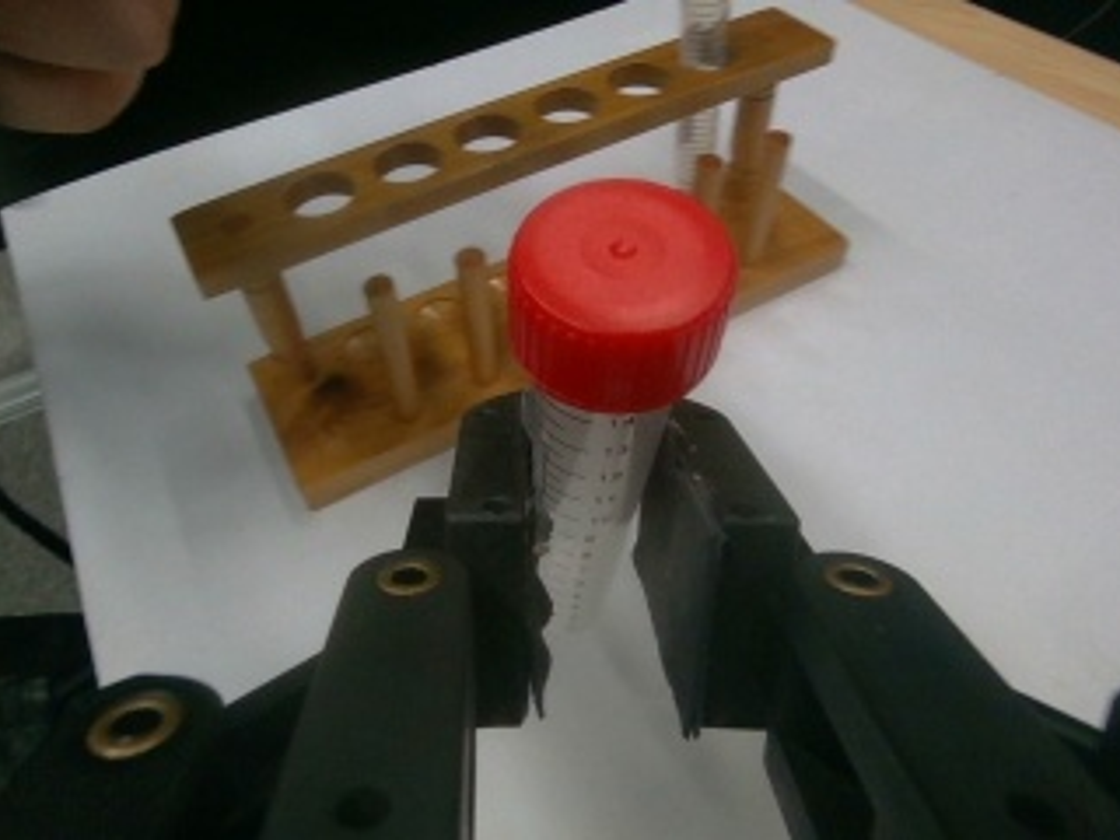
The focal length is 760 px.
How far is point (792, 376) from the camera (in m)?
0.289
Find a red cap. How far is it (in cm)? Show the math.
Pixel: (621, 253)
Opposite edges: (623, 180), (623, 411)
Size in the image = 411 − 180 = 231 px
True size ≈ 1.8 cm
Depth = focal length × true size ÷ size in the image = 760 × 1.8 ÷ 231 = 5.9 cm
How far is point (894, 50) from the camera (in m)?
0.434
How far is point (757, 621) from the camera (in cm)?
7.6
